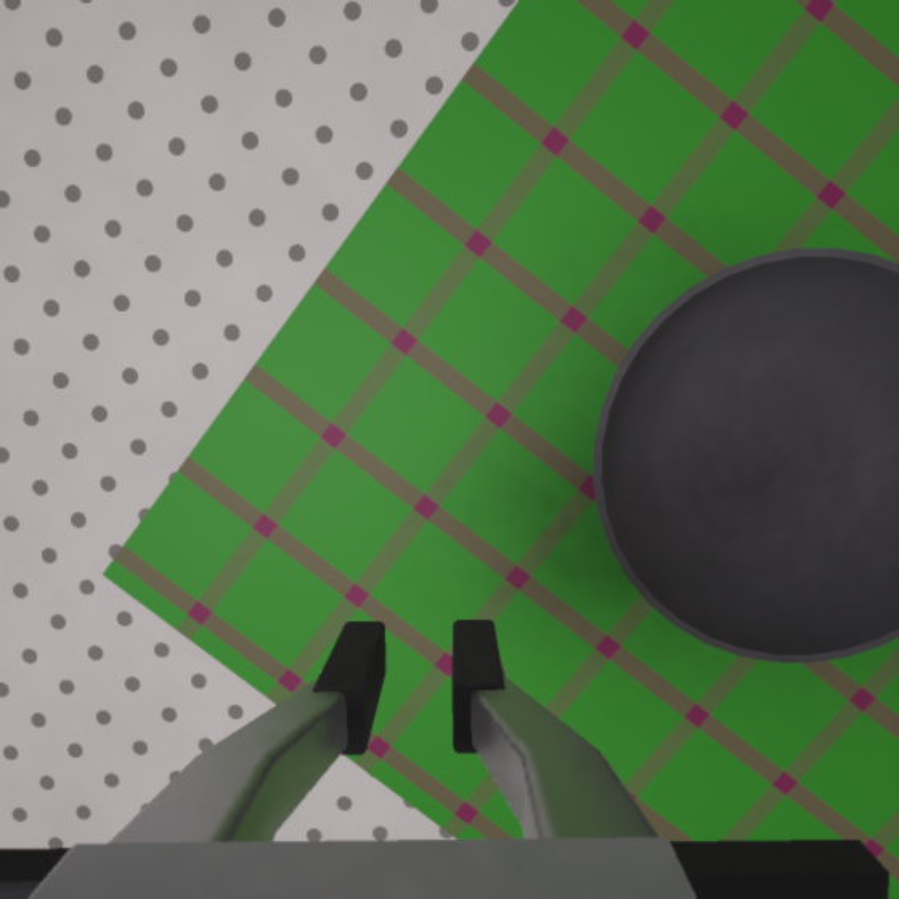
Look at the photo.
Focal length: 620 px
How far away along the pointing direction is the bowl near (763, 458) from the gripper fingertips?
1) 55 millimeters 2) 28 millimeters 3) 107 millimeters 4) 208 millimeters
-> 3) 107 millimeters
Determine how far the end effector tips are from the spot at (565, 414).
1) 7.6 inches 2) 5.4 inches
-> 2) 5.4 inches
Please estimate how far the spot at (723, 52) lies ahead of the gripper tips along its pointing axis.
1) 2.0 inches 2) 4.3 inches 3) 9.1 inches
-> 2) 4.3 inches
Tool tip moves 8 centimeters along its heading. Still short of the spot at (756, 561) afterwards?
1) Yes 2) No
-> 1) Yes
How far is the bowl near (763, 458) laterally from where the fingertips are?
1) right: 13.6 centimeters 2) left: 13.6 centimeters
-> 1) right: 13.6 centimeters
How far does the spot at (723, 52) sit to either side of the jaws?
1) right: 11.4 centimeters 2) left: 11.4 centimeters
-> 1) right: 11.4 centimeters
